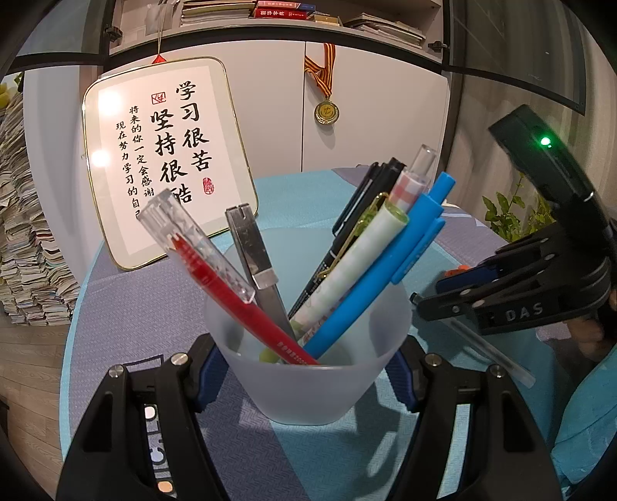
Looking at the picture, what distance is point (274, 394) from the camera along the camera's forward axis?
7.7 centimetres

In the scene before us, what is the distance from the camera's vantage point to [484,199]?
525 millimetres

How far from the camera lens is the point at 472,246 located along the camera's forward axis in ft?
0.887

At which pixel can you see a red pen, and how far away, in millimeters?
[231,285], 74 millimeters

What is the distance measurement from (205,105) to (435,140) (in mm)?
779

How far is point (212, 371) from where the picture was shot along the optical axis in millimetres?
80

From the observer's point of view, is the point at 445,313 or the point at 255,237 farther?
the point at 445,313

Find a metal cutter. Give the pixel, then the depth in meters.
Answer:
[255,262], 0.099 meters

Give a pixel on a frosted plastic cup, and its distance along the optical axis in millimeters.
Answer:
(309, 385), 68 millimeters

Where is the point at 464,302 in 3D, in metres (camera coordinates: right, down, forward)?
(0.097, 0.032, 0.123)

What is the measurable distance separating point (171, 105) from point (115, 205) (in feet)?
0.434

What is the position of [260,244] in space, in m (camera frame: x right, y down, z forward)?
(-0.021, -0.003, 0.100)

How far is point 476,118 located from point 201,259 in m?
0.966

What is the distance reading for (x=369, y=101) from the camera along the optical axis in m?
0.548

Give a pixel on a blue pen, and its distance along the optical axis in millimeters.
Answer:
(386, 278), 85 millimeters

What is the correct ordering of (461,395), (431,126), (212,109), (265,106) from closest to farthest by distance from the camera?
1. (461,395)
2. (212,109)
3. (265,106)
4. (431,126)

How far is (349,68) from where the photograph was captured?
47.5 cm

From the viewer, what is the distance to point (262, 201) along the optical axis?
34.0cm

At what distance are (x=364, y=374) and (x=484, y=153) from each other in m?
0.920

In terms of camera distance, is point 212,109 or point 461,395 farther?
point 212,109

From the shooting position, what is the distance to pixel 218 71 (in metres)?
0.228
